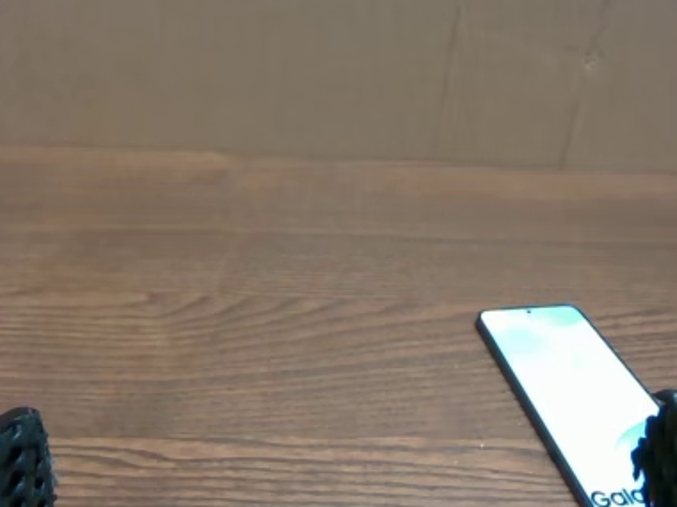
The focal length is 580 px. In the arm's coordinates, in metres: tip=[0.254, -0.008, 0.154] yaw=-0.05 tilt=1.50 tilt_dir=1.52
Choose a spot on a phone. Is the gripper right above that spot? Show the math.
Phone: at (587, 401)
Going straight down, the gripper lands: below the image
Offset right in the image ~ 0.159 m
Offset up in the image ~ 0.169 m
Image right, in the arm's axes = (cos(yaw), sin(yaw)) = (cos(-0.05), sin(-0.05)) = (0.999, -0.050)
Image up, in the arm's axes = (-sin(yaw), cos(yaw)) = (0.050, 0.999)
Move = offset right * image right + offset up * image up = 0.159 * (0.999, -0.050) + 0.169 * (0.050, 0.999) = (0.167, 0.161) m
Target = tip + move = (0.254, -0.008) + (0.167, 0.161) = (0.421, 0.153) m
Distance to move = sqrt(0.167**2 + 0.161**2) = 0.232 m
Lined up (within 0.02 m)? 0.232 >= 0.02, so no
